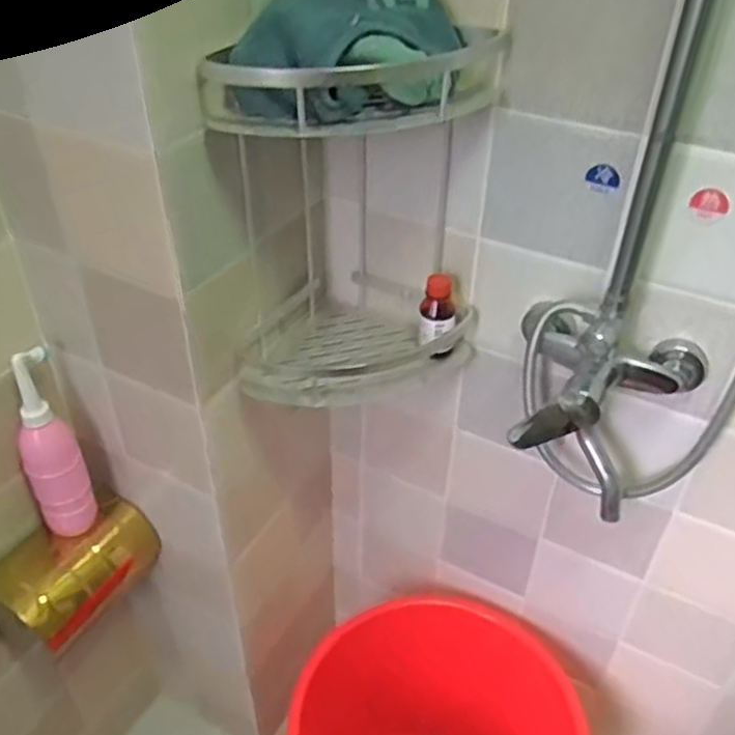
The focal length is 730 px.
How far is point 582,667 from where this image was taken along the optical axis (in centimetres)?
118.9

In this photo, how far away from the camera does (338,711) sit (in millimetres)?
1363

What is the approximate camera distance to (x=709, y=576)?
3.136 feet

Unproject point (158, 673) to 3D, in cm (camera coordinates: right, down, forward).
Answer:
(-38.9, 56.8, 135.7)

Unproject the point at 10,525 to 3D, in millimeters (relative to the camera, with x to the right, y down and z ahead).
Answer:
(-460, 203, 942)

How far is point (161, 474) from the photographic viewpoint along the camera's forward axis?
97.1 cm

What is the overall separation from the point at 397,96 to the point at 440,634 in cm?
89.1

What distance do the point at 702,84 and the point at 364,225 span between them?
0.40 meters

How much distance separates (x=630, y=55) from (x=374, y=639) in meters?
0.98

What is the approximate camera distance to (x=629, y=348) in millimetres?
811

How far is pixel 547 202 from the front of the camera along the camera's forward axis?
77.2cm

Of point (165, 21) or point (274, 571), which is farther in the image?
point (274, 571)

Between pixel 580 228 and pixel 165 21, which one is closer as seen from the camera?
pixel 165 21

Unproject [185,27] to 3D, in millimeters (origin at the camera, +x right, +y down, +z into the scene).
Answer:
(-161, -300, 644)

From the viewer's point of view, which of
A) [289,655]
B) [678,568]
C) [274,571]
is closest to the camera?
[678,568]

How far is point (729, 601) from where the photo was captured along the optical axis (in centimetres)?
96.2

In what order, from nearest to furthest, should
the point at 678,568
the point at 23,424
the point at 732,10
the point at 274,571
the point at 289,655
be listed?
the point at 732,10 < the point at 23,424 < the point at 678,568 < the point at 274,571 < the point at 289,655

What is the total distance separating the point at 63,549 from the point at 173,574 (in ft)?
0.57

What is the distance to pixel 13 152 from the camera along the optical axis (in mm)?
719

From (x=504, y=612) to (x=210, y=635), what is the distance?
48.4 centimetres

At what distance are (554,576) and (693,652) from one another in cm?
21.4

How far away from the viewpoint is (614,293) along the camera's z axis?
72.0cm

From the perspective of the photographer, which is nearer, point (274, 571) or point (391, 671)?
point (274, 571)
